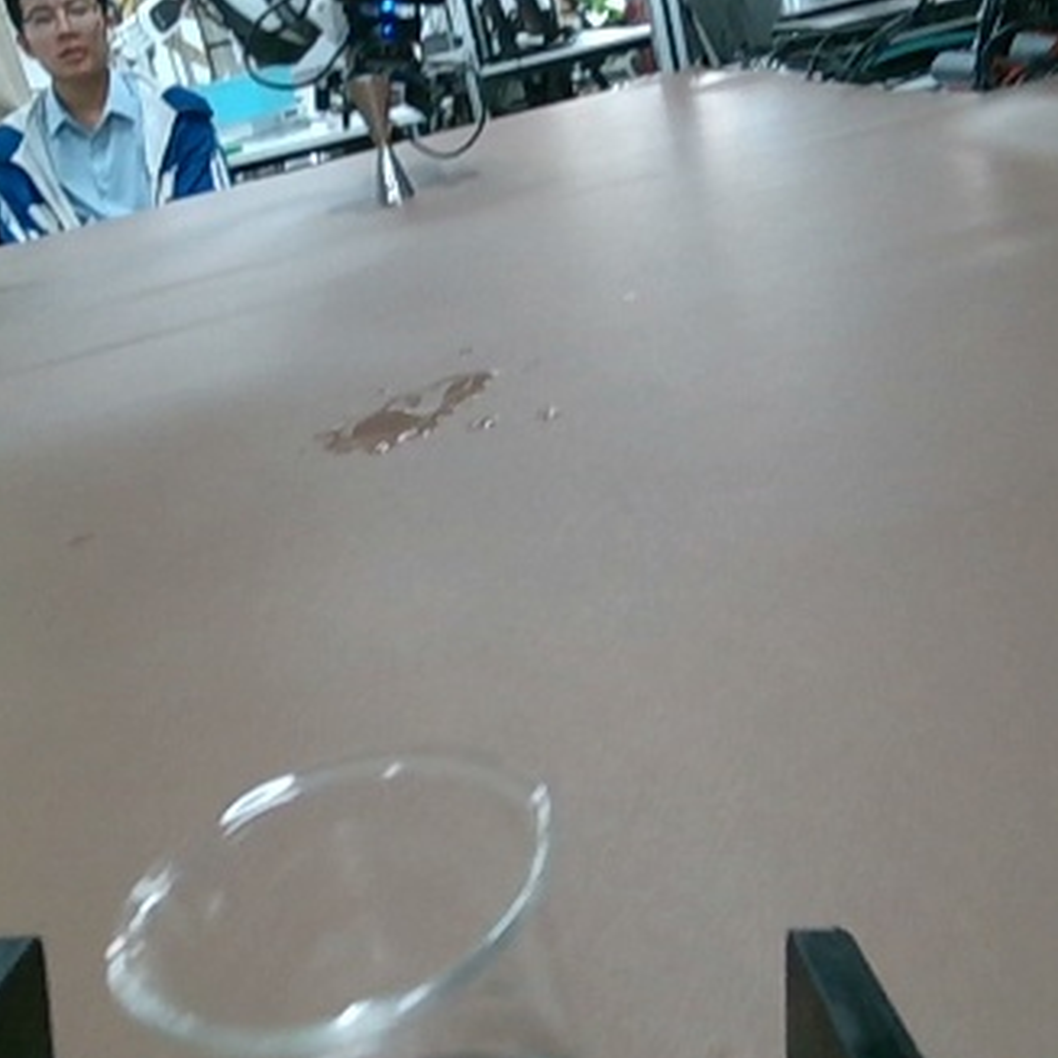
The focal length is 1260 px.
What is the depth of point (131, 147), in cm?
240.6
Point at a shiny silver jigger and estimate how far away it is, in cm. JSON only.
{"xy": [363, 88], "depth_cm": 109.7}
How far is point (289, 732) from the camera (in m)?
0.292
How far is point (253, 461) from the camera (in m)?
0.504
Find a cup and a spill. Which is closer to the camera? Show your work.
Cup: pixel (338, 952), depth ≈ 21.6 cm
Spill: pixel (409, 418), depth ≈ 50.6 cm
Comparison: 21.6 < 50.6
Answer: cup
